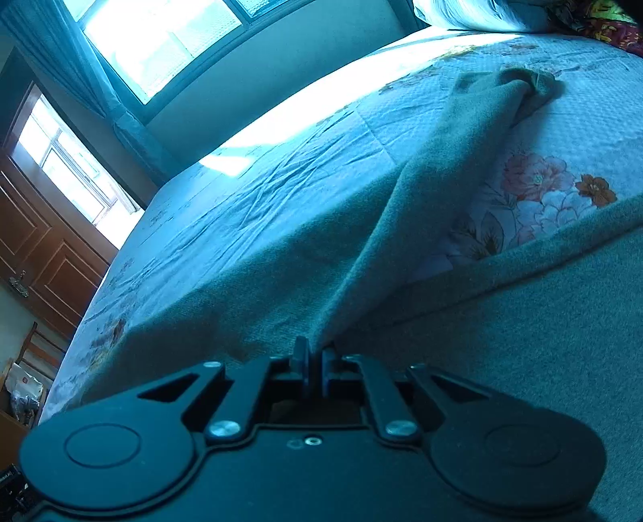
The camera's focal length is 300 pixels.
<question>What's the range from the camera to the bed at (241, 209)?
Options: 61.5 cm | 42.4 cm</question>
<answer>42.4 cm</answer>
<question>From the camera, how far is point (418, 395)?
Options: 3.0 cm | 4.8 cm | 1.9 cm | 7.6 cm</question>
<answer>7.6 cm</answer>
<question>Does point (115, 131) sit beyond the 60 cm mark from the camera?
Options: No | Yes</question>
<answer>Yes</answer>
